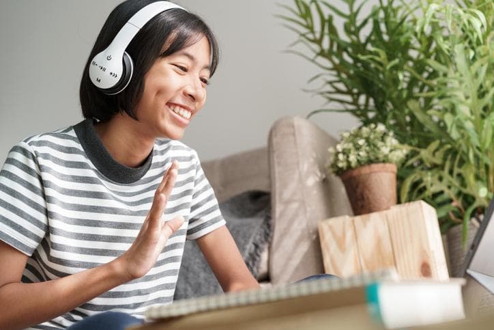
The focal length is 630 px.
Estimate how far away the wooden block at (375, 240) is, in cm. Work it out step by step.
Edge pixels: (319, 240), (442, 240)
Real size ≈ 33.0 cm
Apparent size = 442 − 319 = 123 px
Depth = focal length × real size / apparent size = 630 × 33.0 / 123 = 169.0 cm
